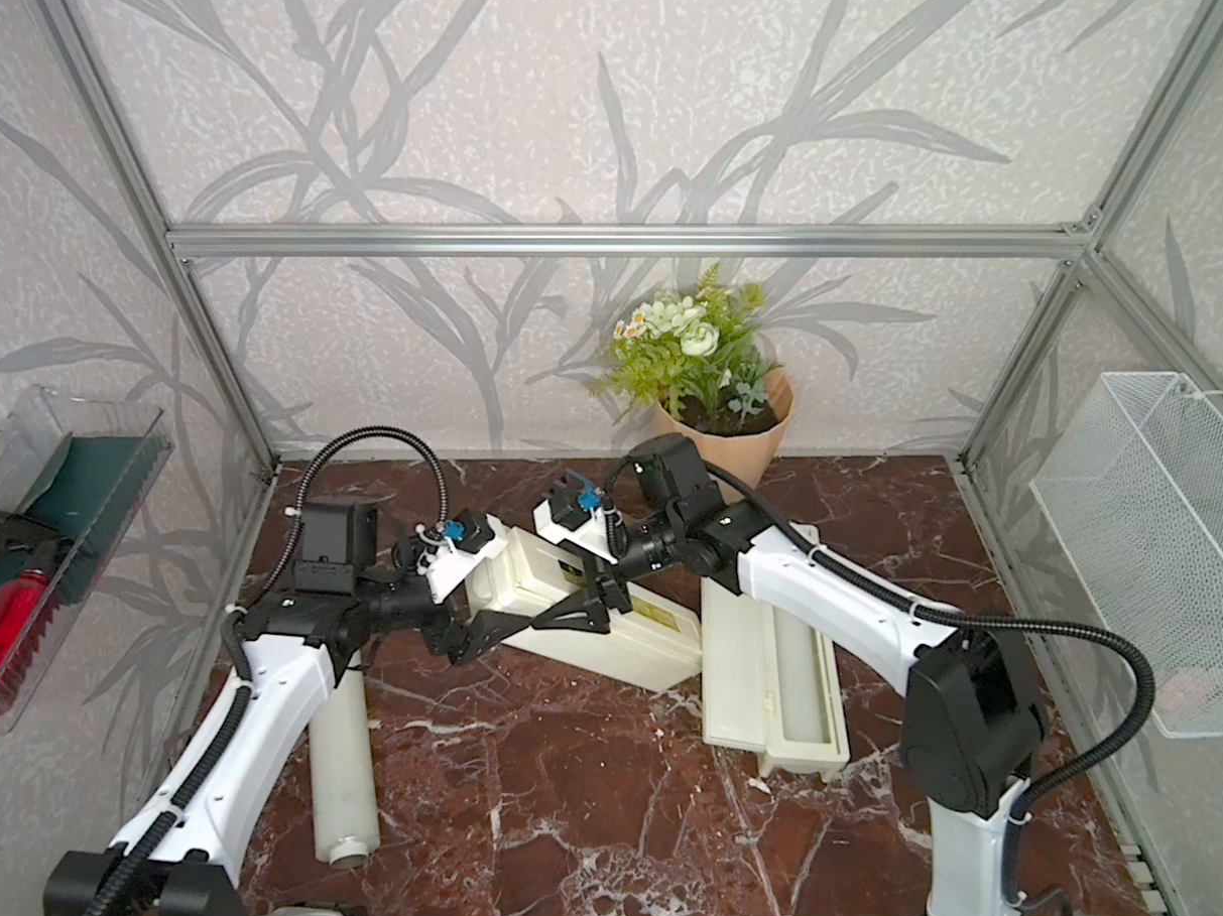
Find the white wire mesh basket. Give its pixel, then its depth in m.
(1184, 606), 0.870 m
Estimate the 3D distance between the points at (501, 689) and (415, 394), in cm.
50.0
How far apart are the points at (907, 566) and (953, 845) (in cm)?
56.5
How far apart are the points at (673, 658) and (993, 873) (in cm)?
38.7
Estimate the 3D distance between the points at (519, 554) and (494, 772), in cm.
32.5
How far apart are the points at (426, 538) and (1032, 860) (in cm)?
75.7
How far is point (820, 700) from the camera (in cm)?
88.5
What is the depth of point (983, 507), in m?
1.226
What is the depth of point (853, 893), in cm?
81.4
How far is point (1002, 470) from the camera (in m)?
1.206
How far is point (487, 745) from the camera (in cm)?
91.8
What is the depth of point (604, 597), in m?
0.728
